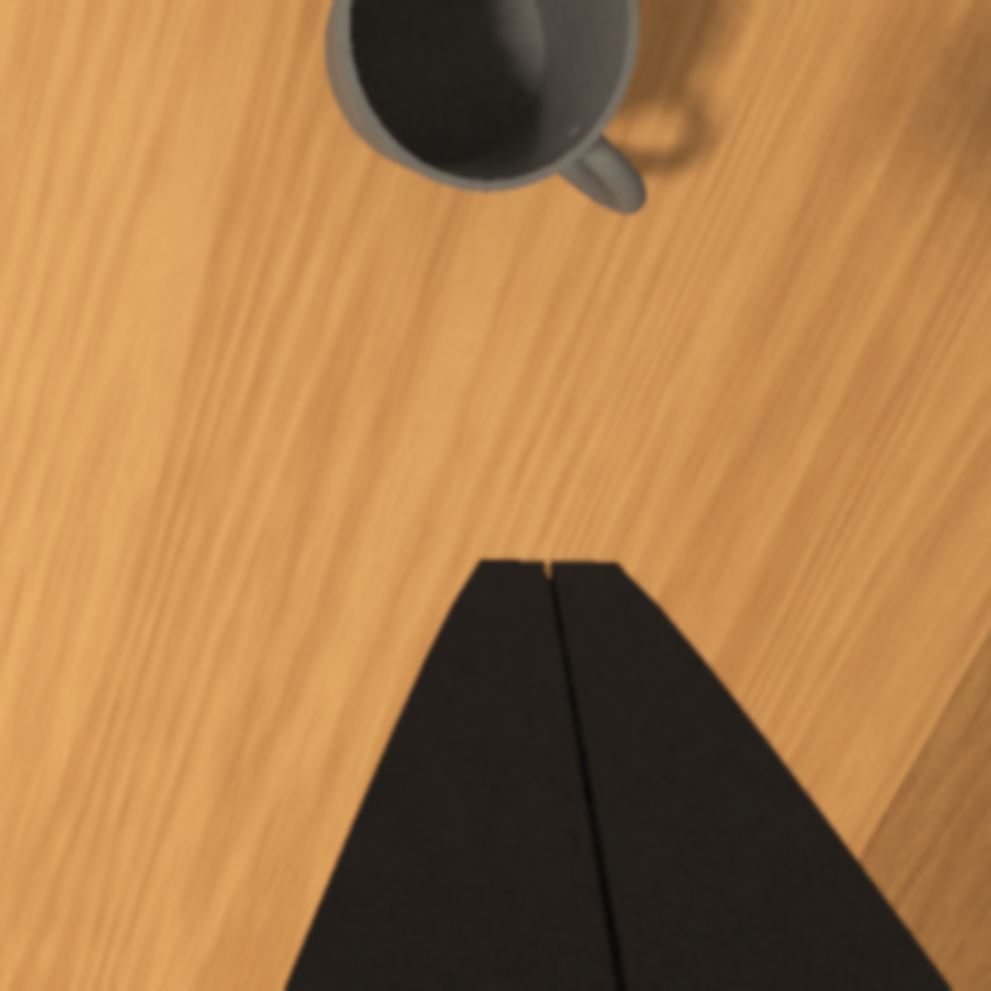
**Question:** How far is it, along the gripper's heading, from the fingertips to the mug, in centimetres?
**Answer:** 31.0 centimeters

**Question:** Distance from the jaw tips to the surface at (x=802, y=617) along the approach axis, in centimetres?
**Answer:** 28.6 centimeters

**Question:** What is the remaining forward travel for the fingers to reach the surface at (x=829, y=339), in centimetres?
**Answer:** 31.6 centimeters

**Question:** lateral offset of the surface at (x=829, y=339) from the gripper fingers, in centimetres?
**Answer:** 15.2 centimeters right

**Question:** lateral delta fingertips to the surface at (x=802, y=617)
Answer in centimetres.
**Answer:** 15.8 centimeters right

